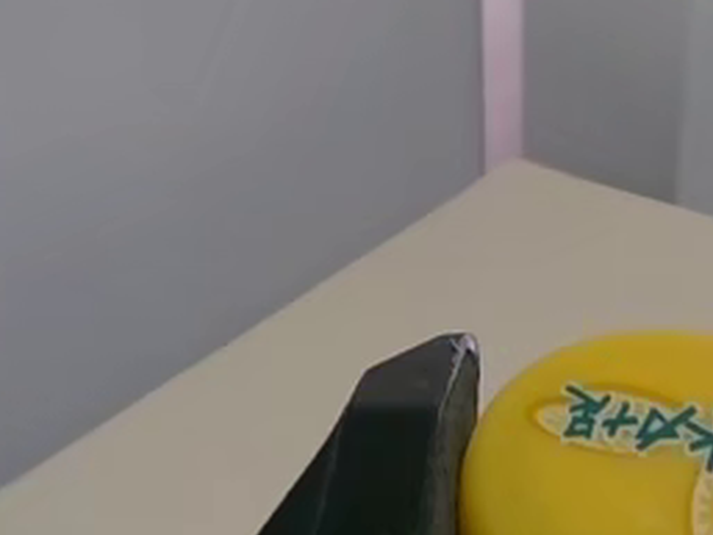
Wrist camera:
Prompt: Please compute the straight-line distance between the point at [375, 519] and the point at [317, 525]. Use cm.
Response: I'd say 0.4 cm.

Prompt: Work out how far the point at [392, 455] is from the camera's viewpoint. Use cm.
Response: It's 7.3 cm away.

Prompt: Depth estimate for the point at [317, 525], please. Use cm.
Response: Approximately 6.8 cm.

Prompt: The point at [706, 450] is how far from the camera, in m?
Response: Looks like 0.074 m.

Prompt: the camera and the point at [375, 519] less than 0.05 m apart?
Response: No.

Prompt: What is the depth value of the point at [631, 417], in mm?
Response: 79 mm from the camera.

